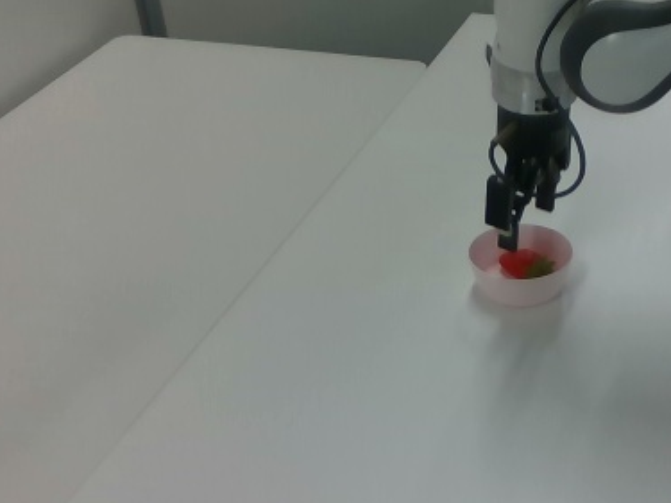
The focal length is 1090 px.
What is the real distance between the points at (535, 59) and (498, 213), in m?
0.187
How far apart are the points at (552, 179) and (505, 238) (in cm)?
9.1
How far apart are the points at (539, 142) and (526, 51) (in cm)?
10.4
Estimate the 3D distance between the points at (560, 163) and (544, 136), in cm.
12.1
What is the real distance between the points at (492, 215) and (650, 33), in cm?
29.5
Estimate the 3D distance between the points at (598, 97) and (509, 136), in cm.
17.4
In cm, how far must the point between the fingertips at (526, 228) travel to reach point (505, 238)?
5.6
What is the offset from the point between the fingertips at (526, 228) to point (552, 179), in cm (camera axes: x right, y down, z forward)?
2.6, -5.2, -1.5
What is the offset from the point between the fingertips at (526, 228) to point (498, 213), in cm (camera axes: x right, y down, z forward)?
-3.7, -1.1, -5.8
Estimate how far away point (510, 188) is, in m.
1.105
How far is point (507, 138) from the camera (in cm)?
110.8
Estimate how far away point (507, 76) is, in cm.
105.2
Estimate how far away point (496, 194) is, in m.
1.115
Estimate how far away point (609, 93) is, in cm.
93.4
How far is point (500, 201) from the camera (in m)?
1.121
